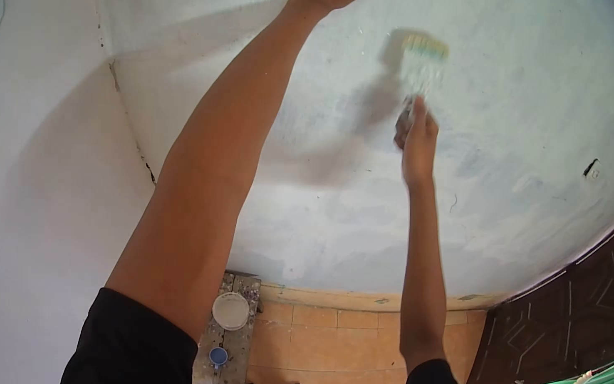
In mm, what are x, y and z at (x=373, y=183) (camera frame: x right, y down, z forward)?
(160, -22, 609)

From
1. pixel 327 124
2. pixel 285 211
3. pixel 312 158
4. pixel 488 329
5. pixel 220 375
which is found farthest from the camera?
pixel 488 329

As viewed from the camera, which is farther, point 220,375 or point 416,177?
point 220,375

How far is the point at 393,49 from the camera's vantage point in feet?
1.142

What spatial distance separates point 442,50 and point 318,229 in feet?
2.004

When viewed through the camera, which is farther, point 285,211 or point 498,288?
point 498,288

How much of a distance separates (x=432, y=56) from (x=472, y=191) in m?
0.433

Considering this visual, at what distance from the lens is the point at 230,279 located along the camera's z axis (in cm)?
109.2

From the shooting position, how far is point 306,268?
1.059m

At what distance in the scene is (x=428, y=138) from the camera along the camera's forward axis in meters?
0.335

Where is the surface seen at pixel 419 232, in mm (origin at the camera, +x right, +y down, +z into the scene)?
(167, 58, 350)

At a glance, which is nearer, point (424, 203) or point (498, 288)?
point (424, 203)

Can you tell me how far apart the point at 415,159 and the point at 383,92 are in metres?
0.153

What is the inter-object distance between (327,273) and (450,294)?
833mm

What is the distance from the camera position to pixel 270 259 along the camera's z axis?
986 millimetres

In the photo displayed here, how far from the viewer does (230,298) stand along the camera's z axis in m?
0.949

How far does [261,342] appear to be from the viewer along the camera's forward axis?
1.323 meters

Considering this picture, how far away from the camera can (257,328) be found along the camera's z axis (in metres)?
1.366

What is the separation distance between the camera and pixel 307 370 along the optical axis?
1280 millimetres

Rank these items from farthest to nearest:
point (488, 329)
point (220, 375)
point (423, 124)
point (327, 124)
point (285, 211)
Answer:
point (488, 329), point (220, 375), point (285, 211), point (327, 124), point (423, 124)

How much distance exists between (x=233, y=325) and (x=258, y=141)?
2.903ft

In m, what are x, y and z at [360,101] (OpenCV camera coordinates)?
(0.098, -0.164, 0.437)

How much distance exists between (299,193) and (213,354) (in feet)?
2.511
